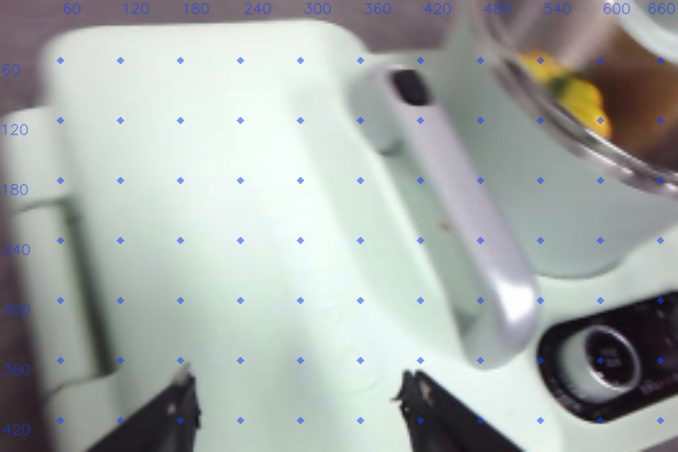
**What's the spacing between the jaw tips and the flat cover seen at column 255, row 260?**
Estimated at 124 mm.

